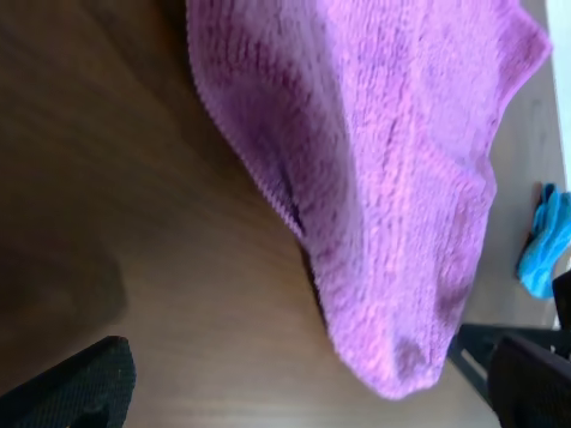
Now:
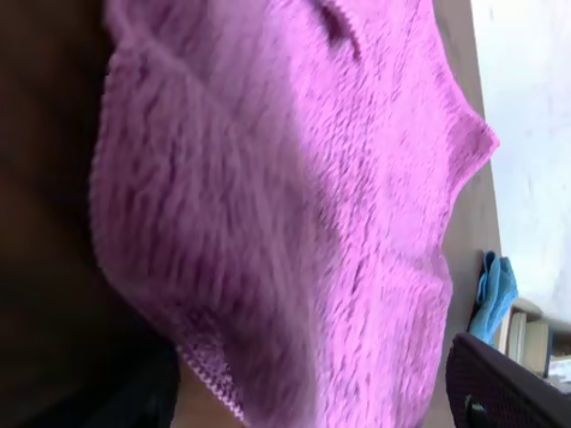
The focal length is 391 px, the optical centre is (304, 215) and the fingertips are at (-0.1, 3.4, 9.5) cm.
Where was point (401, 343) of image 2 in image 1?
[441, 233]
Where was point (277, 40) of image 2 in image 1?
out of view
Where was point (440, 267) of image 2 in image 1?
[485, 171]
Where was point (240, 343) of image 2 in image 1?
[288, 152]
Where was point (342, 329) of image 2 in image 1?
[378, 172]
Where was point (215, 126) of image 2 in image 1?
out of view
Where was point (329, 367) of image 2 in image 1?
[365, 197]
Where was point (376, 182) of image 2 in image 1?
[411, 51]
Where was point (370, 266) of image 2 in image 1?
[403, 124]
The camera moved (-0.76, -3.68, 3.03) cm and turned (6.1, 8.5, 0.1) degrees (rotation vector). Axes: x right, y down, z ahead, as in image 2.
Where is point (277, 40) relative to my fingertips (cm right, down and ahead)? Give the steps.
Match in image 1: out of view, so can't triangulate
Estimated depth: about 11.2 cm
Right of the camera = (x - centre x) * depth / focal length = (277 - 304) * 11.2 / 391 = -0.8 cm
Down from the camera = (y - centre y) * depth / focal length = (40 - 215) * 11.2 / 391 = -5.0 cm
From the fingertips = (right, down, depth) - fingertips = (-0.8, -5.0, 11.2) - (-0.1, 3.4, 9.5) = (-0.7, -8.4, 1.7) cm
If I closed now, would that point be between the fingertips? no
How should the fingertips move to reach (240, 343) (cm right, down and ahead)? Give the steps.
Match in image 1: (288, 152)
Lens distortion: small
Without the rotation = (288, 152) rotated by (-6.1, -8.5, -0.1) degrees = (230, 194)
Shift in y = 194 - 343 = -149 px
Pixels from centre = 194 - 215 = -21 px
Depth = (focal length * move down - pixels from centre * move ahead) / shift = (391 * (-3.68) - (-21) * 3.03) / (-149) = (-1438.88 - (-63.63)) / (-149) = -1375.25 / (-149) = 9.2 cm
Right of the camera = (x - centre x) * depth / focal length = (240 - 304) * 9.2 / 391 = -1.5 cm
Down from the camera = (y - centre y) * depth / focal length = (343 - 215) * 9.2 / 391 = 3.0 cm
From the fingertips = (right, down, depth) - fingertips = (-1.5, 3.0, 9.2) - (-0.1, 3.4, 9.5) = (-1.4, -0.4, -0.3) cm
If I closed now, would that point be between the fingertips? yes
